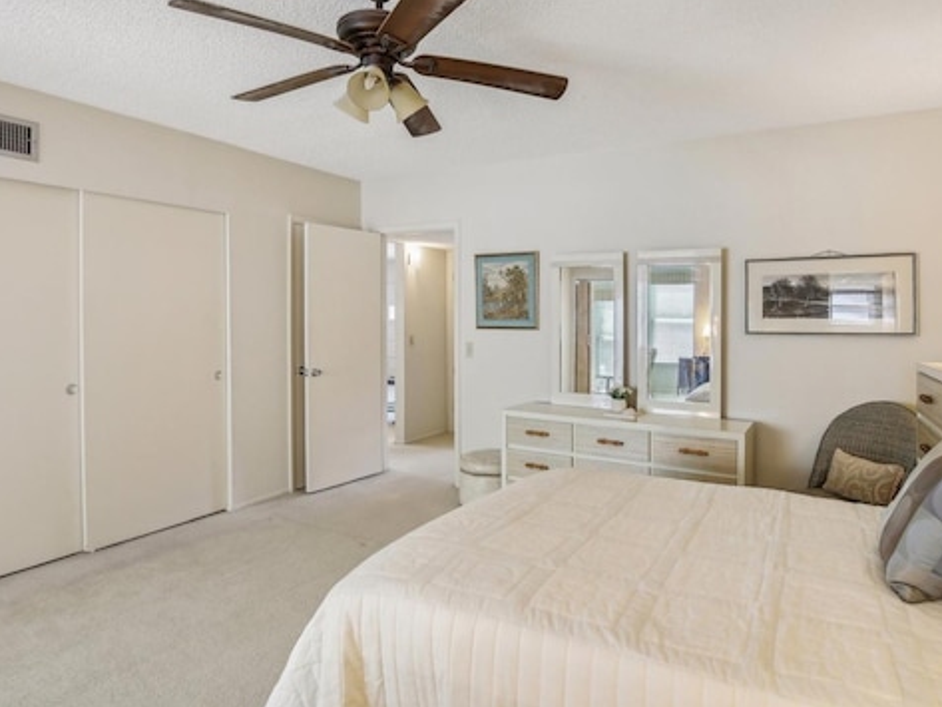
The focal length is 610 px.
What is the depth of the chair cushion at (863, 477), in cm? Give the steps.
Edges: (827, 469), (899, 488)
Actual size ≈ 35.8 cm
Apparent size = sqrt((899 - 827)^2 + (488 - 469)^2) = 74 px
Depth = focal length * actual size / apparent size = 610 * 35.8 / 74 = 295.1 cm
